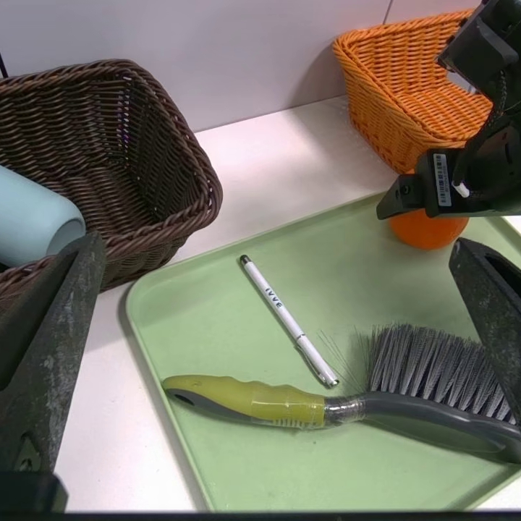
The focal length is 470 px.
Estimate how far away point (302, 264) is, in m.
0.430
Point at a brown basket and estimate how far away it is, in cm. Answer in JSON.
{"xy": [153, 144], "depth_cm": 40.8}
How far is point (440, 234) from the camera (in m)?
0.416
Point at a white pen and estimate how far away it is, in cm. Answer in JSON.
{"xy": [289, 320], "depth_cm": 38.6}
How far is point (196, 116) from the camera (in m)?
0.509
